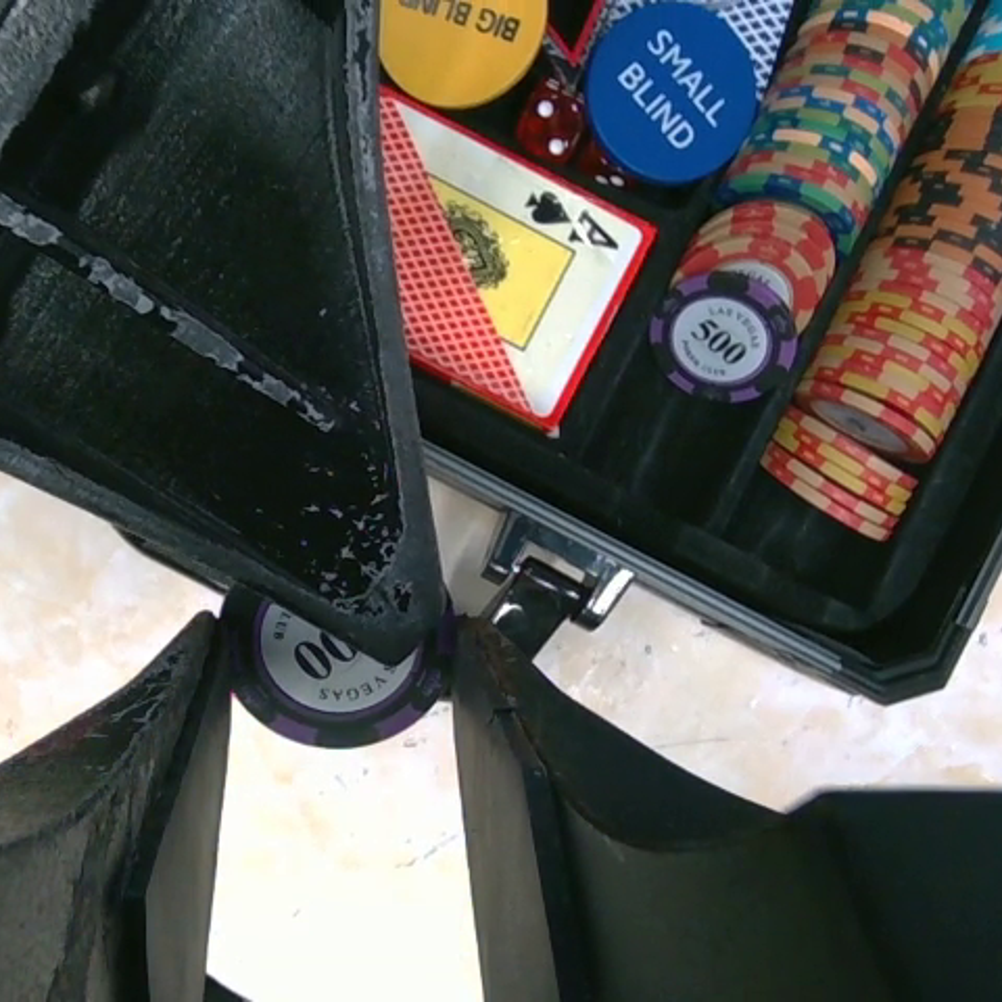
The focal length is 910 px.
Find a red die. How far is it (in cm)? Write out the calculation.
Location: (550, 126)
Endpoints: (536, 158), (570, 91)
Span in pixels = √((570 − 536)² + (158 − 91)²) = 75 px
Real span ≈ 2.0 cm
Distance from the camera = focal length × real span ÷ span in pixels = 910 × 2.0 ÷ 75 = 24.3 cm
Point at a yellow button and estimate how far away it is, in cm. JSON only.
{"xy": [458, 42], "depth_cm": 24.4}
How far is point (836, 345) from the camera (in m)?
0.244
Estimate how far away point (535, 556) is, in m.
0.239
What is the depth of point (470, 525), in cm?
27.0
